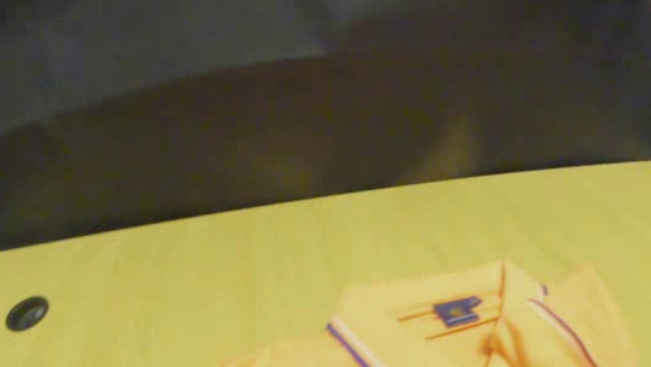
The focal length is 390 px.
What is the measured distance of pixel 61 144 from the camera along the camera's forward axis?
37.3 cm

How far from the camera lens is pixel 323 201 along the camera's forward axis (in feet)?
1.521

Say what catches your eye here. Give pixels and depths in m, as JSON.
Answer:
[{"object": "light wooden table", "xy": [141, 290], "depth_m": 0.319}]

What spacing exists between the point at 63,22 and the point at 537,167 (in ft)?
2.131

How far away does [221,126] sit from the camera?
409mm

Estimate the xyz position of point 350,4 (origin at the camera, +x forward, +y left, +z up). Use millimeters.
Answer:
(371, -37, 217)

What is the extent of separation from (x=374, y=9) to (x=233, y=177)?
0.273 meters

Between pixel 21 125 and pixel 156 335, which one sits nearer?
pixel 156 335

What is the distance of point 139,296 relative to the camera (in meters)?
0.310

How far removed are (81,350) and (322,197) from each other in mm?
331

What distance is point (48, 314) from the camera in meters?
0.279

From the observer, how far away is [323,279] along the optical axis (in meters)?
0.333

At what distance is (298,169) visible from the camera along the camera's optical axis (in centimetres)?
45.1

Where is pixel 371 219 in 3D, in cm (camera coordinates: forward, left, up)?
(42.4, -5.2, -4.4)

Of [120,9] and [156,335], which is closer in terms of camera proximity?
[156,335]

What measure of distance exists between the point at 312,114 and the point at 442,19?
0.202 m

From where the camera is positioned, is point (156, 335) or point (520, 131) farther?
point (520, 131)

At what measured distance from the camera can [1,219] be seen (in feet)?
1.291
